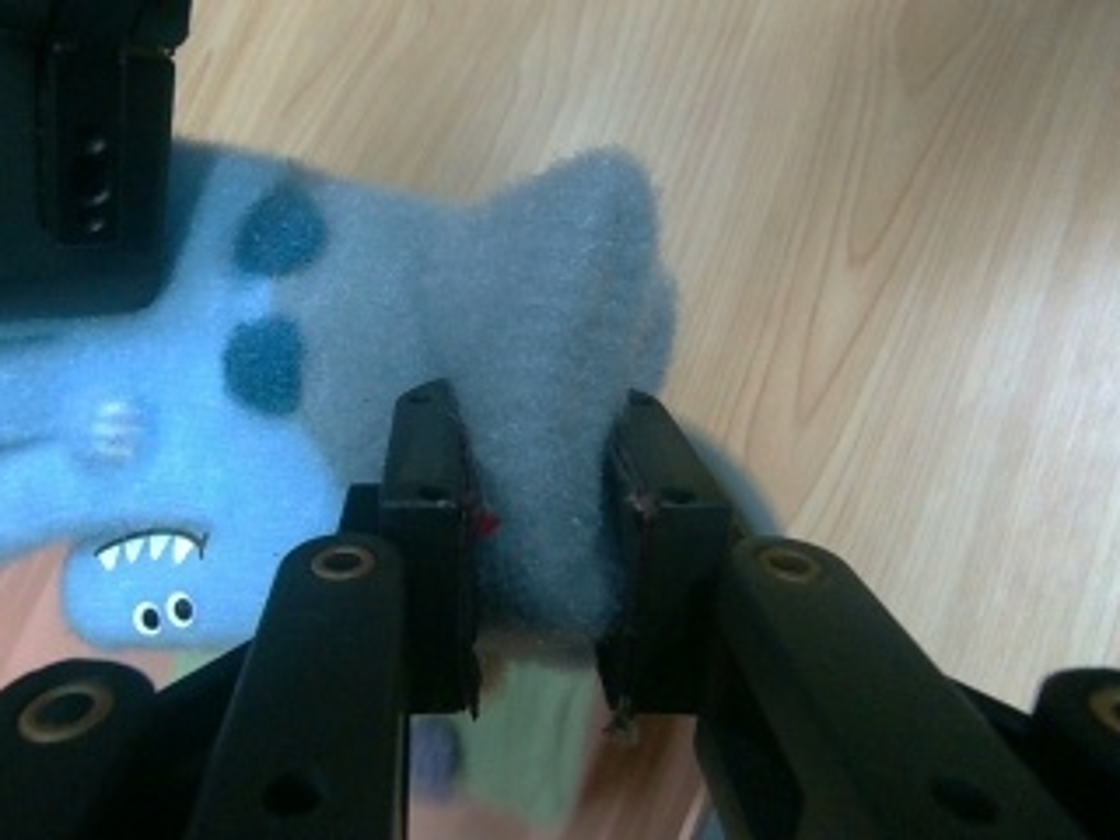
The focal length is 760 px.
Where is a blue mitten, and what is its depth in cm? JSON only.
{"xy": [159, 435], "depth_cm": 10.7}
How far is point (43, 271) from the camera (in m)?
0.103
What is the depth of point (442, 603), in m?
0.074
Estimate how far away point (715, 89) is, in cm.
25.2
